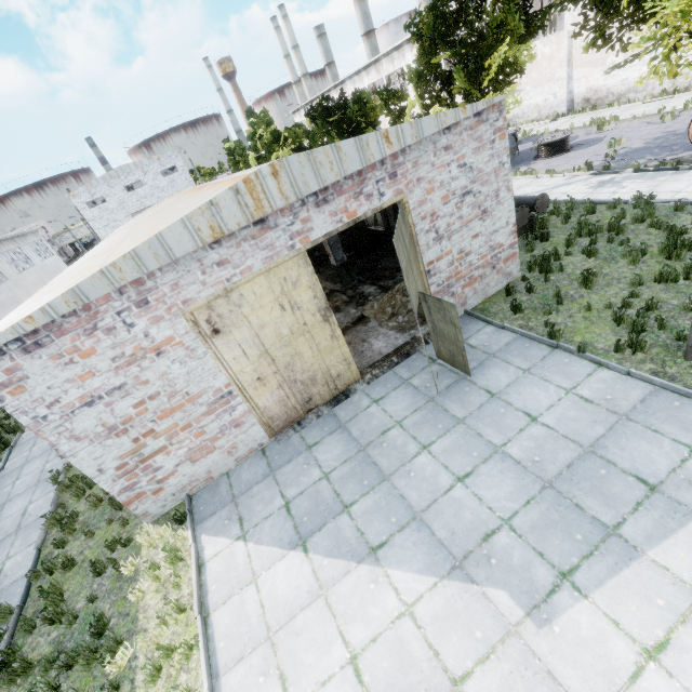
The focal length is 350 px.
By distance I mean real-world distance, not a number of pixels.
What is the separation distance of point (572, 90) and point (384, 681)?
3550 cm

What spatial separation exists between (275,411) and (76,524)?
20.2ft

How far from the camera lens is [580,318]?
867cm

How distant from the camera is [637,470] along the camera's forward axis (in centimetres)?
549

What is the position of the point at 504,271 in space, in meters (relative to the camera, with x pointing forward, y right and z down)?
(10.77, 4.93, -2.31)

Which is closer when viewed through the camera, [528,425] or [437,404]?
[528,425]

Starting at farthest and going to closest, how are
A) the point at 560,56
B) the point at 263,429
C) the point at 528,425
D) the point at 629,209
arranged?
the point at 560,56 → the point at 629,209 → the point at 263,429 → the point at 528,425

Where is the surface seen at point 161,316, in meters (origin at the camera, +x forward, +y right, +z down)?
(6.81, -3.63, -0.59)

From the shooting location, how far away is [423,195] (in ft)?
27.9

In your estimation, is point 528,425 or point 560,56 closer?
point 528,425

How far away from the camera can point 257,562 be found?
6.50 m

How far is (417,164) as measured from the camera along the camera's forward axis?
26.8ft

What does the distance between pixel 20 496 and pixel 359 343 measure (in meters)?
12.0

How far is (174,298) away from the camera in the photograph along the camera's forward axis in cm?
680

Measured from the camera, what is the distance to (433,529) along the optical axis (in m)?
5.87

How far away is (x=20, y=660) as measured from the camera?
6.30 m

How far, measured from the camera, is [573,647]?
4203mm

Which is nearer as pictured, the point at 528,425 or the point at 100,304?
the point at 100,304

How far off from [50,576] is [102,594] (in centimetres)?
201

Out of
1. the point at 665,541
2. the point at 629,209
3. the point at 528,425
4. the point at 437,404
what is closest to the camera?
the point at 665,541

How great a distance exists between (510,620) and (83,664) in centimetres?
707

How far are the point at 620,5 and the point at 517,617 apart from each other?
12.1 m

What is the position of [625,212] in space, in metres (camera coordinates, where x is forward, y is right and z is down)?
(11.59, 9.37, -4.47)
